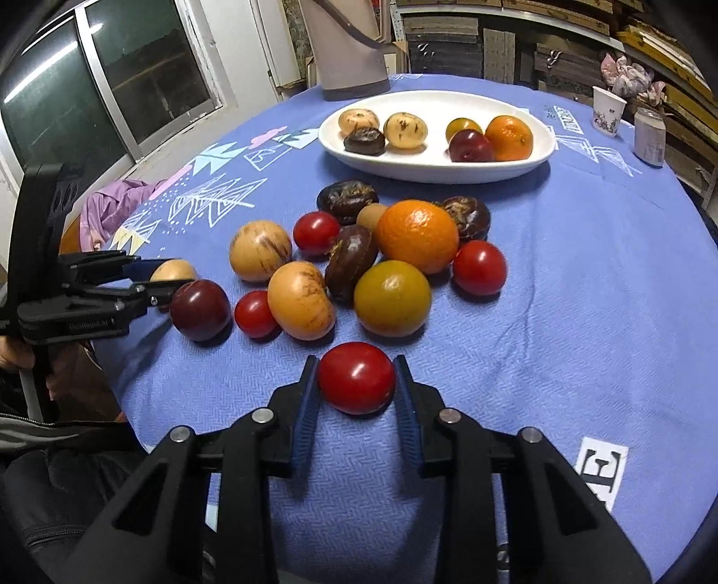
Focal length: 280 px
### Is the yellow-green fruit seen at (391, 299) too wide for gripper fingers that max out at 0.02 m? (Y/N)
Y

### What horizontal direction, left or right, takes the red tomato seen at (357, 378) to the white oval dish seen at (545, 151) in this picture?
right

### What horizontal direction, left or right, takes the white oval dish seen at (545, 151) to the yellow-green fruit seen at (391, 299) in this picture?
left

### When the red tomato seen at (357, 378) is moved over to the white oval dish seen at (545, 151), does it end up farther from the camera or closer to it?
farther

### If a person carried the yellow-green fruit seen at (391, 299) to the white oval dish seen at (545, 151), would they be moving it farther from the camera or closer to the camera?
farther

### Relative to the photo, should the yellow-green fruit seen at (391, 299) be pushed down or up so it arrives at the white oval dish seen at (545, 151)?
up

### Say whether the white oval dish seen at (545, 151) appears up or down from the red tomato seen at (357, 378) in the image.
up

